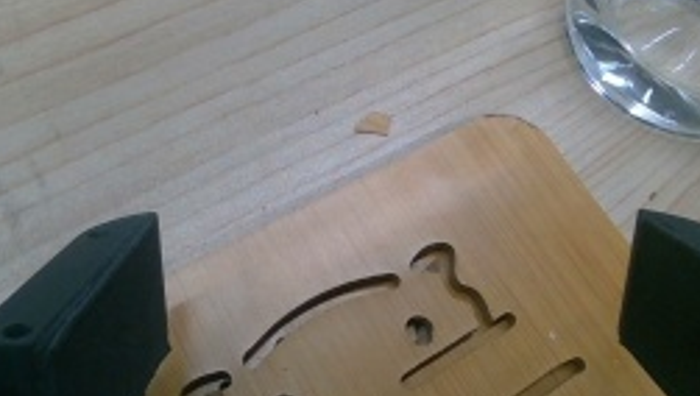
Q1. How far is the slotted coaster located at (397, 366) from where the picture was taken?
A: 71mm B: 122mm
A1. B

Q2. Camera-to-surface at (115, 330) range?
A: 77mm B: 50mm C: 119mm
A2. A

Q3. Depth reading at the surface at (402, 349)?
A: 123mm B: 64mm
A3. A

Q4. Give me the range from the camera to the surface at (614, 57).
A: 165mm B: 114mm C: 79mm D: 239mm
A4. A

Q5. The surface at (637, 1) — depth?
A: 252mm B: 173mm
A5. B

